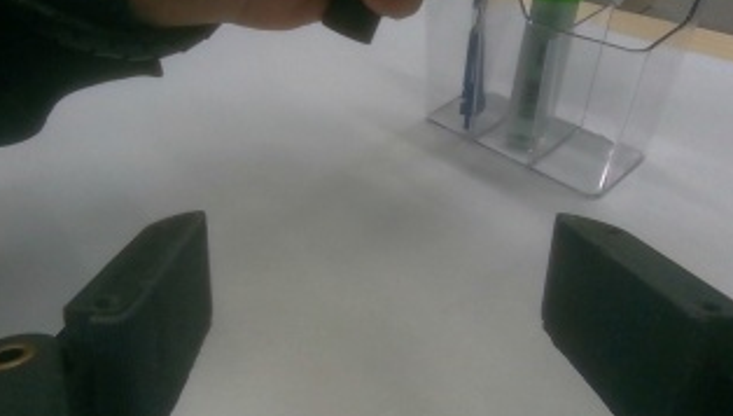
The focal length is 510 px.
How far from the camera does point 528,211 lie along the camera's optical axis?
0.922 ft

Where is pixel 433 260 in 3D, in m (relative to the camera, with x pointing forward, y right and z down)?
(0.258, 0.033, 0.026)

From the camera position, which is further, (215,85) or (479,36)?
(215,85)

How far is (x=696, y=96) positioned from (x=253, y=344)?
1.085 feet

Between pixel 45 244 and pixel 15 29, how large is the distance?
0.457 feet

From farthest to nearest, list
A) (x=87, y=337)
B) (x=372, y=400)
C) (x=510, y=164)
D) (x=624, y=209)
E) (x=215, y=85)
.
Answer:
(x=215, y=85)
(x=510, y=164)
(x=624, y=209)
(x=372, y=400)
(x=87, y=337)

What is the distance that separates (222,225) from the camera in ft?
0.937

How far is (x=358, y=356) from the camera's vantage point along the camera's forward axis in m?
0.219

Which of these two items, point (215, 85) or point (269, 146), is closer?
point (269, 146)

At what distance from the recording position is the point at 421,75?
40.1cm

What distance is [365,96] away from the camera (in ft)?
1.254

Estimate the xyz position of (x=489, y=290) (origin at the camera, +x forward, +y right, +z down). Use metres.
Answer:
(0.243, 0.057, 0.039)

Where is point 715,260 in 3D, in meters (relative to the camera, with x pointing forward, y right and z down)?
(0.250, 0.164, 0.025)

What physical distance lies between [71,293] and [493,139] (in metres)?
0.254

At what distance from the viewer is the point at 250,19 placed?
0.675 ft

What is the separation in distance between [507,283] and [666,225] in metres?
0.093

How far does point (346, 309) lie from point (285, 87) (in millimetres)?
222

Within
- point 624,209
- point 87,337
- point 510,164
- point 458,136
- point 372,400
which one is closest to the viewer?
point 87,337

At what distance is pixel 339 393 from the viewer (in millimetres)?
207

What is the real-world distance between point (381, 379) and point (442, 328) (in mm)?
37

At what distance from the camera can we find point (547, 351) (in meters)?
0.218

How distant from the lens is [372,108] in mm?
368

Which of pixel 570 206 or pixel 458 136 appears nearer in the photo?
pixel 570 206
